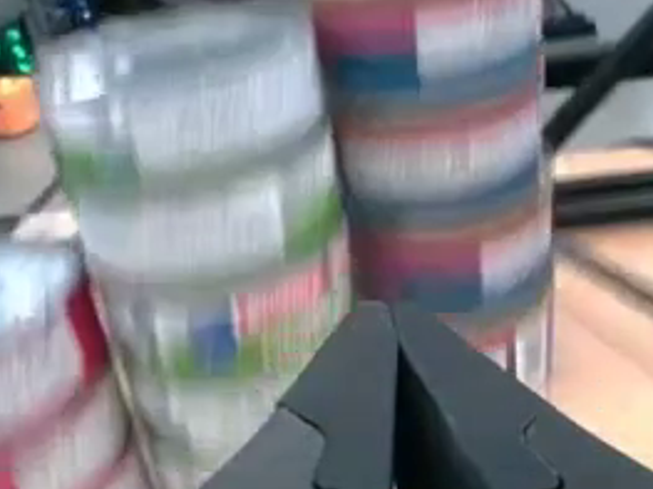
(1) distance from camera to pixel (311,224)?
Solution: 24.1 centimeters.
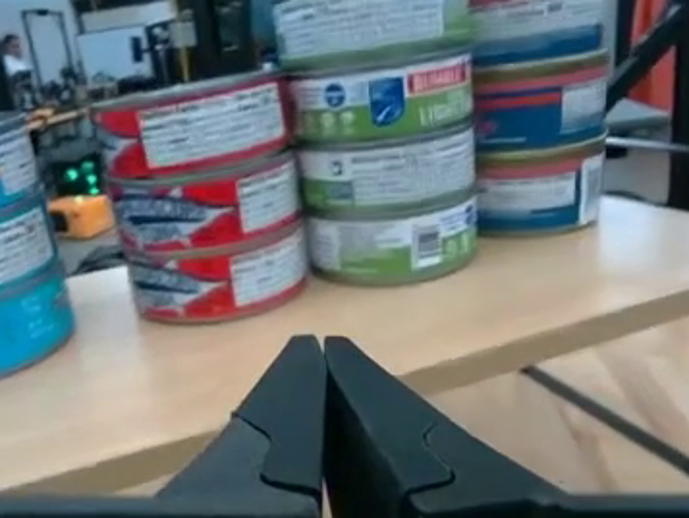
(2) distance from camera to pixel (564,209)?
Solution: 34.9 centimeters.
